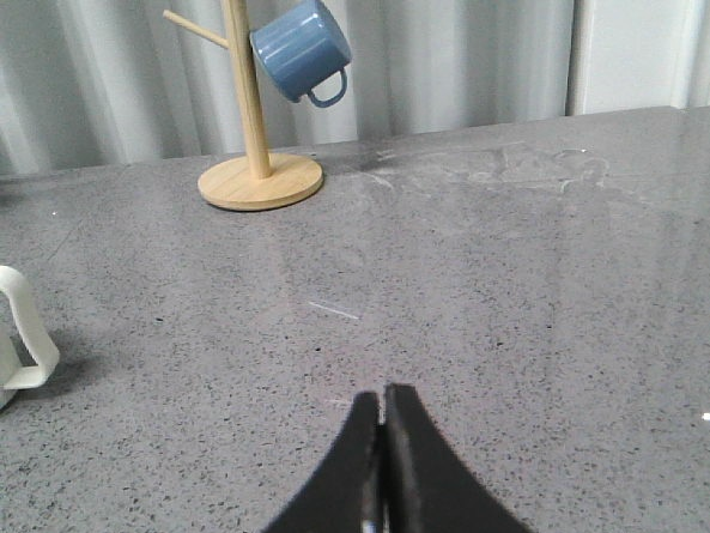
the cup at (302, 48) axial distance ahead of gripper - 0.44 metres
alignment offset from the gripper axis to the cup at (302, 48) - 0.07 metres to the left; 0.08 metres up
